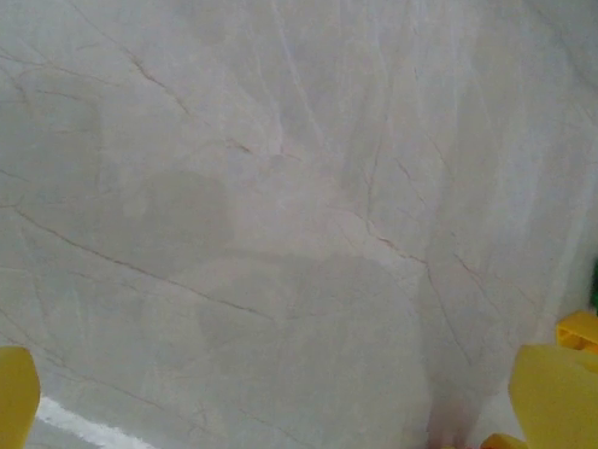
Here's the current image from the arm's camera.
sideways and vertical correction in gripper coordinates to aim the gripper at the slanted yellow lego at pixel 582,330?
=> right 0.153 m and down 0.088 m
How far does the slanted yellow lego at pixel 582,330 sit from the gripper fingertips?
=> 0.207 m
